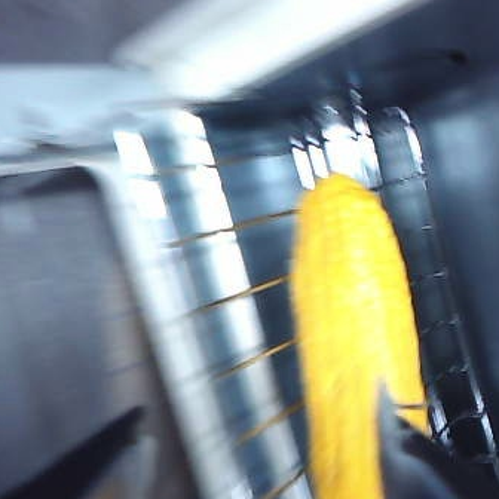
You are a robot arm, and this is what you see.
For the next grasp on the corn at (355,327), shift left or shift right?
right
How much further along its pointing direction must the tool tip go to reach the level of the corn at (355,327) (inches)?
3.8 inches
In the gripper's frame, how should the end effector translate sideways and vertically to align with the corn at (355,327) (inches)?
1.2 inches to the right; 0.8 inches down
